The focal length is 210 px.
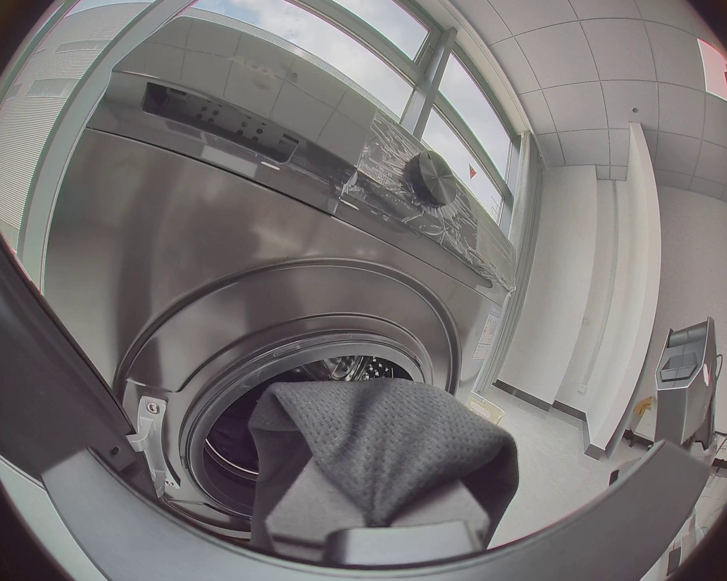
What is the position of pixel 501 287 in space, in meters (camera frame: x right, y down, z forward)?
(0.242, -0.005, 0.325)

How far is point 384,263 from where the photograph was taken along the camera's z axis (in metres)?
0.19

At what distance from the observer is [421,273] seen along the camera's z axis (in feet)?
0.71

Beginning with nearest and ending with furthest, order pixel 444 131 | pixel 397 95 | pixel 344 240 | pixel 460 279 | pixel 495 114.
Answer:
pixel 344 240 < pixel 460 279 < pixel 397 95 < pixel 444 131 < pixel 495 114

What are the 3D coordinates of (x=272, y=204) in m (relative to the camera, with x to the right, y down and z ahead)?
(-0.062, -0.058, 0.130)

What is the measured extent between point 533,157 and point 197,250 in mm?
2887

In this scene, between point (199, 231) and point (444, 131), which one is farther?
point (444, 131)

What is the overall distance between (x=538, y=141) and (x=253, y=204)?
119.54 inches

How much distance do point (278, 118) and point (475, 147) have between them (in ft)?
6.16

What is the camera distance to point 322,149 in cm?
12.8

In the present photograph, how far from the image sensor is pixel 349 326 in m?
0.20

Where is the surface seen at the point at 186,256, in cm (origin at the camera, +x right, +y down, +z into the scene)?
(-11.4, -2.1, 11.0)

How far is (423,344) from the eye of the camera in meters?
0.26

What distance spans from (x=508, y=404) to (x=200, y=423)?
231.8cm

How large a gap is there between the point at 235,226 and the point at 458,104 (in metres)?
1.95

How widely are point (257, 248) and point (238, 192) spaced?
4.0 cm

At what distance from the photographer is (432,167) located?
0.581ft

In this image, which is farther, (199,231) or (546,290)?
(546,290)

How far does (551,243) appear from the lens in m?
1.78

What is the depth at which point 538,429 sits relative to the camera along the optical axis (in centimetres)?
115.8

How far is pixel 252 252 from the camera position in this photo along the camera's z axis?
0.13 m

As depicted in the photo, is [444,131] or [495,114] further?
[495,114]

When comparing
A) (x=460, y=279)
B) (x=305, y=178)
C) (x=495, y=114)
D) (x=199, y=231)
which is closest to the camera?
(x=199, y=231)
